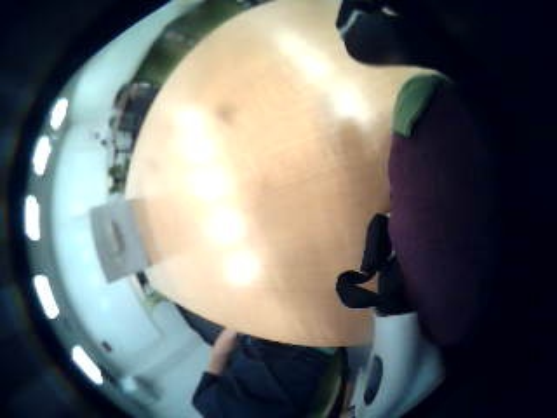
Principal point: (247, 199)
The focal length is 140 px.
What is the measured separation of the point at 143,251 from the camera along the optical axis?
318 mm

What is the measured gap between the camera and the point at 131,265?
280 millimetres

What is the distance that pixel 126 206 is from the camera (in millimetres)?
318
